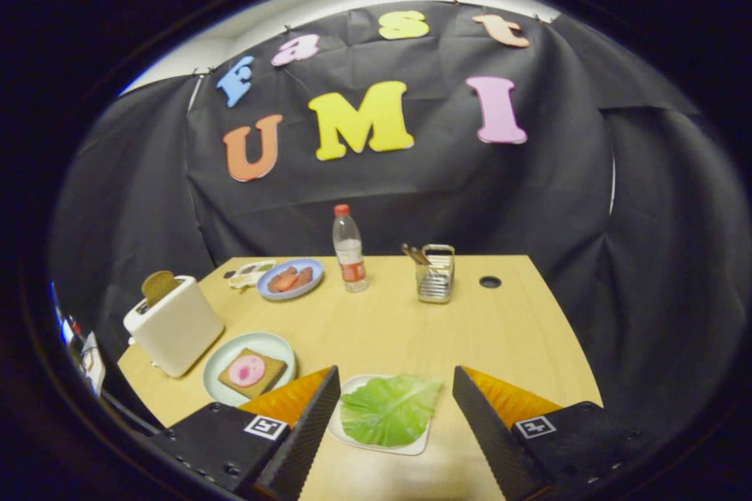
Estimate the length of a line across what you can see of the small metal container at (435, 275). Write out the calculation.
Real span ≈ 8.2 cm
Edge pixels: (416, 271), (453, 275)
Apparent span = √((453 − 416)² + (275 − 271)²) = 37 px
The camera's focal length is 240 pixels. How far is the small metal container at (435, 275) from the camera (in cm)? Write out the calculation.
Depth = focal length × real span / apparent span = 240 × 8.2 / 37 = 53.2 cm
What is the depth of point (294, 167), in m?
0.757
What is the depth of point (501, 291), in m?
0.512
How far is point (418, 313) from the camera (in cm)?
48.1
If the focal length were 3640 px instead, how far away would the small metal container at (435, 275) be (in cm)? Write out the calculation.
Depth = focal length × real span / apparent span = 3640 × 8.2 / 37 = 806.7 cm
